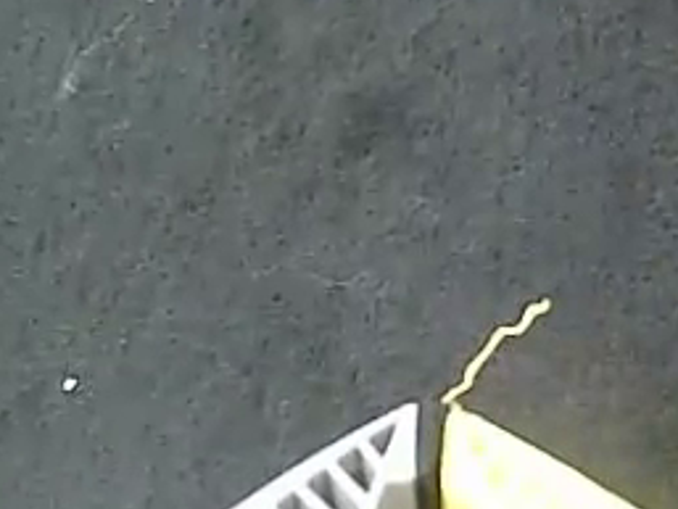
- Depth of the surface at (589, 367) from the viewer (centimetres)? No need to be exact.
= 16
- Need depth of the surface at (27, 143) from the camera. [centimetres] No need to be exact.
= 21
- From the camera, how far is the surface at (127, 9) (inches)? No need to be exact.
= 8
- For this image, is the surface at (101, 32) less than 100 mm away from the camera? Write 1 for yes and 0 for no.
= 0
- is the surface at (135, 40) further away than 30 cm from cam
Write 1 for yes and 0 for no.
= 0
